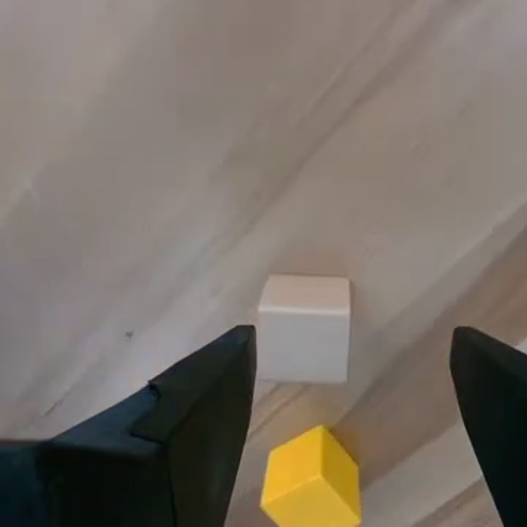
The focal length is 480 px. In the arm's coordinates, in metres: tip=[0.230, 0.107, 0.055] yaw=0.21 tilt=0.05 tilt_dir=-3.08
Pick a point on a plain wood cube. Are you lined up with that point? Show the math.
Plain wood cube: at (303, 330)
Going straight down, the gripper lands at: (356, 255)
Gap right in the picture ≈ -0.018 m
Gap up in the picture ≈ -0.019 m
Picture right, in the arm's axes = (cos(yaw), sin(yaw)) = (cos(0.21), sin(0.21)) = (0.978, 0.208)
Picture up, in the arm's axes = (-sin(yaw), cos(yaw)) = (-0.208, 0.978)
Move = gap right · picture right + gap up · picture up = -0.018 · (0.978, 0.208) + (-0.019) · (-0.208, 0.978) = (-0.014, -0.022) m
Goal = tip + move = (0.230, 0.107) + (-0.014, -0.022) = (0.216, 0.085) m
Distance to move = √((-0.014)² + (-0.022)²) = 0.026 m
Lined up (within 0.02 m)? 0.026 ≥ 0.02, so no
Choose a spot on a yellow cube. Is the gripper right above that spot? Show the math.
Yellow cube: at (312, 476)
Going straight down, the gripper lands at: (356, 255)
Gap right in the picture ≈ -0.016 m
Gap up in the picture ≈ -0.079 m
Picture right, in the arm's axes = (cos(yaw), sin(yaw)) = (cos(0.21), sin(0.21)) = (0.978, 0.208)
Picture up, in the arm's axes = (-sin(yaw), cos(yaw)) = (-0.208, 0.978)
Move = gap right · picture right + gap up · picture up = -0.016 · (0.978, 0.208) + (-0.079) · (-0.208, 0.978) = (0.001, -0.081) m
Goal = tip + move = (0.230, 0.107) + (0.001, -0.081) = (0.231, 0.026) m
Distance to move = √(0.001² + (-0.081)²) = 0.081 m
Lined up (within 0.02 m)? 0.081 ≥ 0.02, so no
